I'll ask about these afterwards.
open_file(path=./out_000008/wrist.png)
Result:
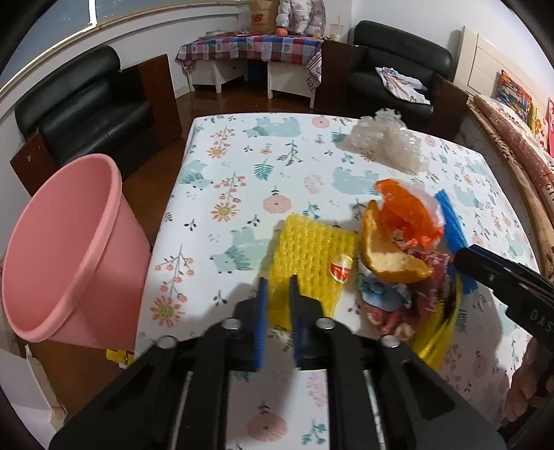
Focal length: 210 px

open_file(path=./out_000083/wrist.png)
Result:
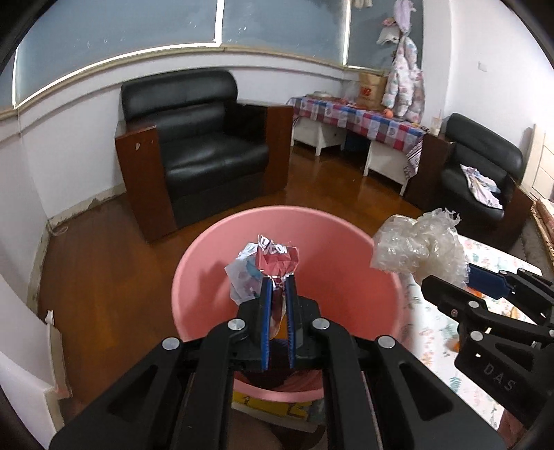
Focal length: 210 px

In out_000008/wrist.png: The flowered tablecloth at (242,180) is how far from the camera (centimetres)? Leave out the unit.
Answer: 19.5
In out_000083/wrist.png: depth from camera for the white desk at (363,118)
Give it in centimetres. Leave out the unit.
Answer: 137.6
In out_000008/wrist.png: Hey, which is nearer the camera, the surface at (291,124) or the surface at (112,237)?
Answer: surface at (112,237)
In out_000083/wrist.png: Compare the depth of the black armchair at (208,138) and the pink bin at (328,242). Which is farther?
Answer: black armchair
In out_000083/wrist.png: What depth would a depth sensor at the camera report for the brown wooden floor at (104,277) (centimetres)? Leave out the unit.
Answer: 72.8
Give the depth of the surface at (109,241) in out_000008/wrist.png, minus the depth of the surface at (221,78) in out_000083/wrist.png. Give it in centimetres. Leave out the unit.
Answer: -104.7
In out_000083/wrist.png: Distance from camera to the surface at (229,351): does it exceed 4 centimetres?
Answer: yep
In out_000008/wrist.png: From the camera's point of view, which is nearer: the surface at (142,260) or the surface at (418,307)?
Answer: surface at (418,307)
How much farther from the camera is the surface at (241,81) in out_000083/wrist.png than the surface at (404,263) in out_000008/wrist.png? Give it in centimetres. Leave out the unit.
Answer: 130.3
